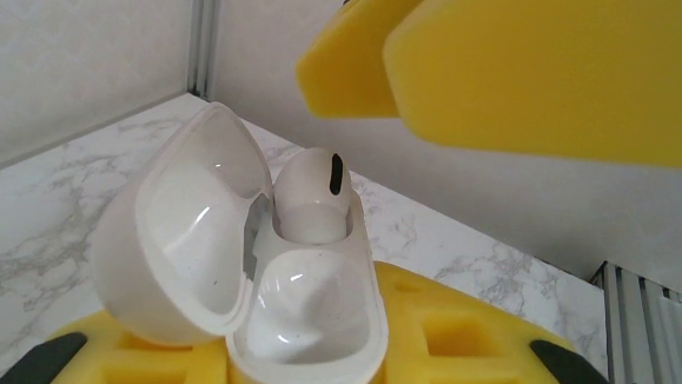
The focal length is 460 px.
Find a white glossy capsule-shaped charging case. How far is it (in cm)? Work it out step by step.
Location: (196, 267)
Endpoints: (141, 171), (371, 378)
Apparent size = sqrt((371 - 141)**2 + (378 - 171)**2) = 309 px
Actual size ~ 3.8 cm
Distance = focal length * actual size / apparent size = 460 * 3.8 / 309 = 5.7 cm
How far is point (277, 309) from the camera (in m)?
0.063
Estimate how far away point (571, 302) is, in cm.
56.1
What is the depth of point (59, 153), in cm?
60.8
